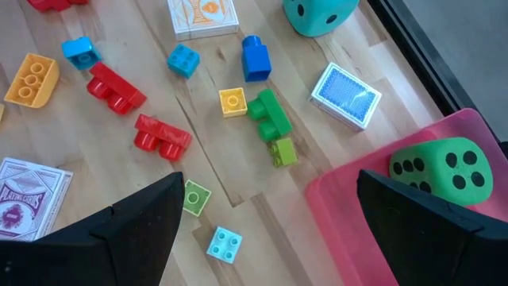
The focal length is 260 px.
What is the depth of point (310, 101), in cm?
37.6
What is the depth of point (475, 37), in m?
1.596
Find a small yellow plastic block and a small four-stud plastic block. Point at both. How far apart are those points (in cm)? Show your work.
Small yellow plastic block: pixel (34, 83), depth ≈ 31.4 cm
Small four-stud plastic block: pixel (226, 241), depth ≈ 30.0 cm
Gap in the image plane ≈ 30.2 cm
Depth gap = 31.4 - 30.0 = 1.4 cm
Straight-line distance = √(gap in the image plane² + depth gap²) = √(30.2² + 1.4²) = 30.2 cm
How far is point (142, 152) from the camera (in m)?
0.327
